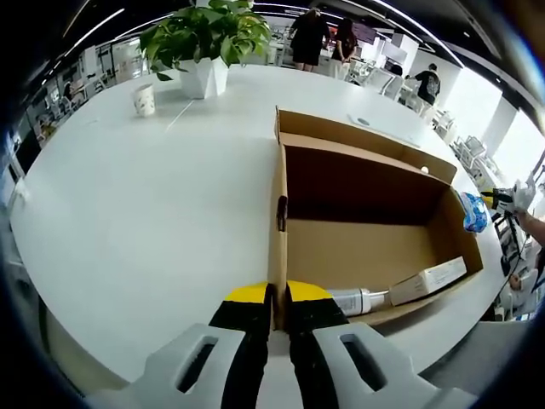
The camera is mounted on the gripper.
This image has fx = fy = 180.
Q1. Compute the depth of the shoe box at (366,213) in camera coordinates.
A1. The shoe box at (366,213) is at a depth of 9.5 in.

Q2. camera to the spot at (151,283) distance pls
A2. The depth of the spot at (151,283) is 5.9 in.

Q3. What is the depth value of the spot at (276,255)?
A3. The photo places the spot at (276,255) at a depth of 4.4 in.

